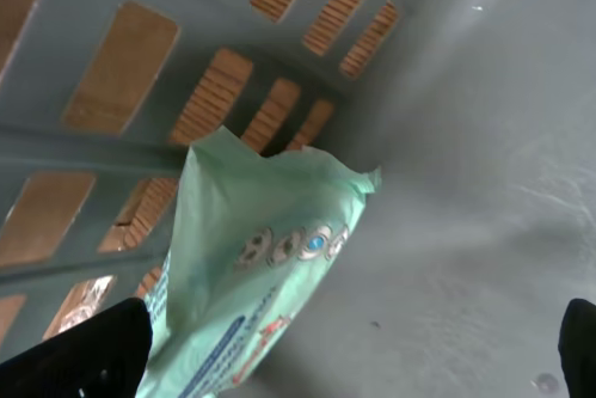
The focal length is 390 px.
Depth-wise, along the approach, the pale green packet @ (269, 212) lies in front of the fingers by 2.4 centimeters.
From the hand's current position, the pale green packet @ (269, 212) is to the left.
